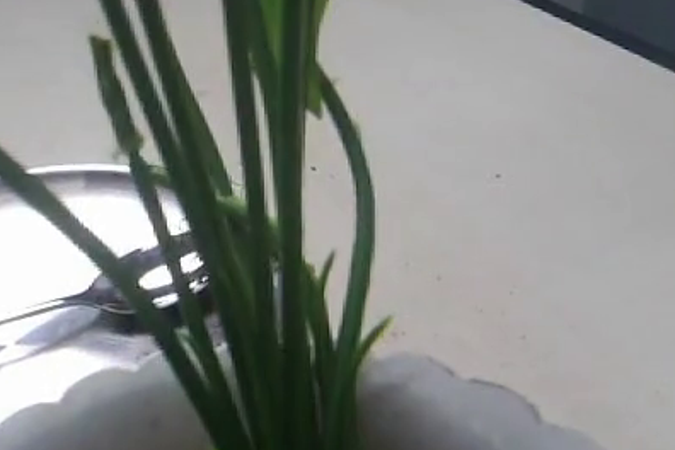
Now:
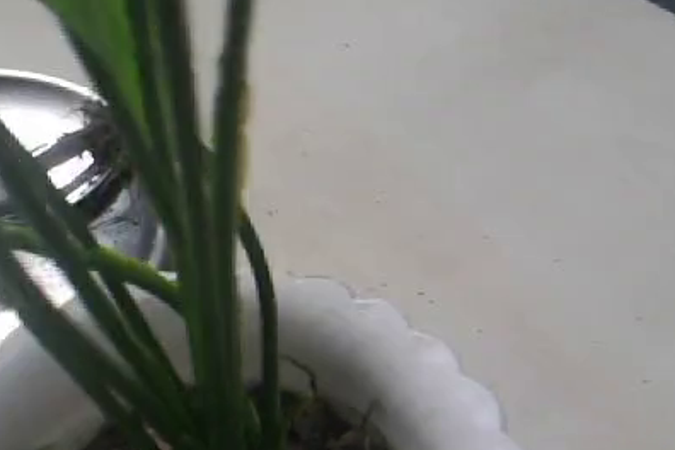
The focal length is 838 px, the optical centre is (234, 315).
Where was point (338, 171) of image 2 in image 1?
[475, 299]
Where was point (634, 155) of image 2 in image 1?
out of view
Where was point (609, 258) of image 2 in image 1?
out of view
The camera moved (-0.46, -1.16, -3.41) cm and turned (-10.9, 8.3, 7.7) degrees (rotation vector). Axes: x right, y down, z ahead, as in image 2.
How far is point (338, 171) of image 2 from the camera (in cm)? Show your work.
Same point in image 1: (475, 299)
Lens distortion: small
Corrected for the turn = (475, 299) rotated by (10.9, -8.3, -7.7) degrees = (337, 116)
Shift in y = 116 - 171 = -55 px
Pixels from centre = 116 - 315 = -199 px
Depth = (focal length * move down - pixels from centre * move ahead) / shift = (838 * (-1.16) - (-199) * (-3.41)) / (-55) = (-972.08 - 678.59) / (-55) = -1650.67 / (-55) = 30.0 cm
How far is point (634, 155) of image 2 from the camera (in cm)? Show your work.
Same point in image 1: out of view, so can't triangulate
Estimated depth: about 28.7 cm
